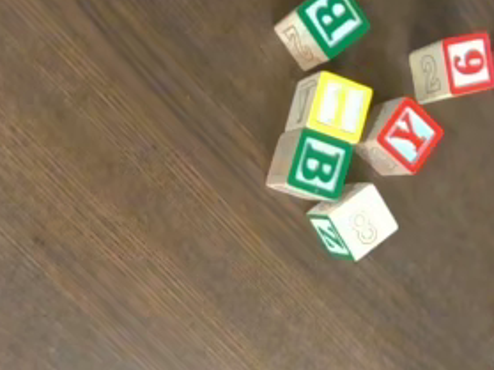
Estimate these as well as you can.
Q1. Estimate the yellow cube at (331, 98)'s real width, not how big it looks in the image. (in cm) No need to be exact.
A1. Something like 4 cm.

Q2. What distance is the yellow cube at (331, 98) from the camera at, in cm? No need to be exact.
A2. It's roughly 29 cm from the lens.

